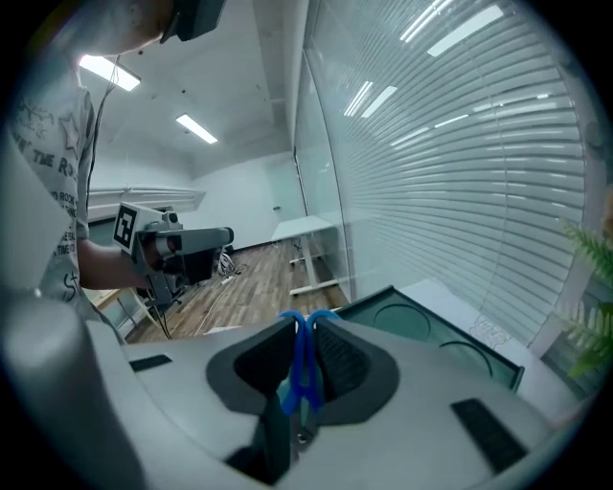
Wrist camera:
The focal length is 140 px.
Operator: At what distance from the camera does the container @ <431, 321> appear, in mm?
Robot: 155 mm
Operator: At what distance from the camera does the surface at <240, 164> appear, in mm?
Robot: 3572 mm
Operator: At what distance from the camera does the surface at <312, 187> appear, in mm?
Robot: 1970 mm
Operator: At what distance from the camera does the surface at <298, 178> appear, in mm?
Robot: 3821 mm
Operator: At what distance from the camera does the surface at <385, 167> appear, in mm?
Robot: 469 mm
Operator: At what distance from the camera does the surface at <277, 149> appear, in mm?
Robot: 3553 mm
